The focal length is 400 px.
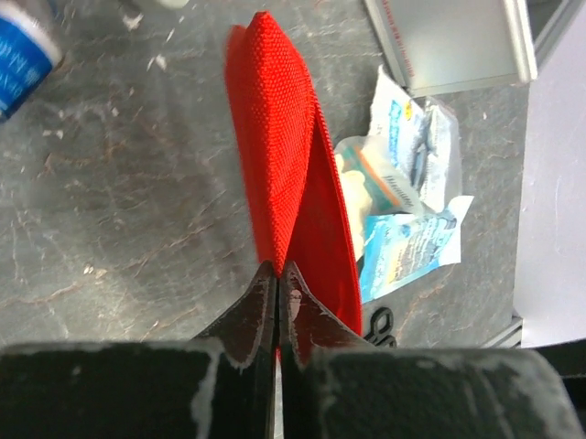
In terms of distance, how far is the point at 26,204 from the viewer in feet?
0.638

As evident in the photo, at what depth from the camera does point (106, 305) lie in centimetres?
22.6

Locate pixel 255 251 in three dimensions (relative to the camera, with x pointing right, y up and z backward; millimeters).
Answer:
(-28, -24, -293)

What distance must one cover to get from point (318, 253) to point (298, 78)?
0.072 metres

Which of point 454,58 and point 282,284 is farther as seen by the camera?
point 454,58

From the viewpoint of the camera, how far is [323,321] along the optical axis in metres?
0.089

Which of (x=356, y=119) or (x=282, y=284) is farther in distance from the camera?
(x=356, y=119)

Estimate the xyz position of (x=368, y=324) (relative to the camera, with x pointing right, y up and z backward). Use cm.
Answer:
(7.5, -10.4, -39.5)

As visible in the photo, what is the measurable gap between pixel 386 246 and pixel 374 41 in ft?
0.610

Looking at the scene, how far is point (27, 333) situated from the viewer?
201 millimetres

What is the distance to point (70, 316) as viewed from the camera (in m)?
0.214

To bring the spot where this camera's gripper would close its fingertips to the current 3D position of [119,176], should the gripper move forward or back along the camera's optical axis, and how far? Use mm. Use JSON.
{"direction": "forward", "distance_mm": 74}

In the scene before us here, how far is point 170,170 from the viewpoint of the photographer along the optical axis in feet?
0.799

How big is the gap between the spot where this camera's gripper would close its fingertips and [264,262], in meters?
0.014

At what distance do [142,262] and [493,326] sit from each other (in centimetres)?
56.4

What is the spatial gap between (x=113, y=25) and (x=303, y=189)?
16.1 cm

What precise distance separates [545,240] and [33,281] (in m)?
0.705

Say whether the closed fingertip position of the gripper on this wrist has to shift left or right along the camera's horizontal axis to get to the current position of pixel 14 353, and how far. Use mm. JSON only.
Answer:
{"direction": "left", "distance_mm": 18}

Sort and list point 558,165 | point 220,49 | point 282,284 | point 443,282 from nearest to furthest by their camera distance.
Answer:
point 282,284, point 220,49, point 443,282, point 558,165

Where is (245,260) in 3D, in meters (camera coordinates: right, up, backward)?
(-0.035, -0.030, -0.289)

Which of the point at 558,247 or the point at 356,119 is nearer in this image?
the point at 356,119

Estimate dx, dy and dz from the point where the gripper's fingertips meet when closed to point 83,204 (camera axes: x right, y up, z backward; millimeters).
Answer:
(-109, 27, -63)

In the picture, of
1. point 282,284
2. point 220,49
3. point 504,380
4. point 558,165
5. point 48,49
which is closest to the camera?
point 504,380

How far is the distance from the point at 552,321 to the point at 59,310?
28.28 inches

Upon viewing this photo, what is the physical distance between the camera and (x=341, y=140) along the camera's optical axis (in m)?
0.329

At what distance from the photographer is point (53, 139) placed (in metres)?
0.200

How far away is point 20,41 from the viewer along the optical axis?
16.2 centimetres
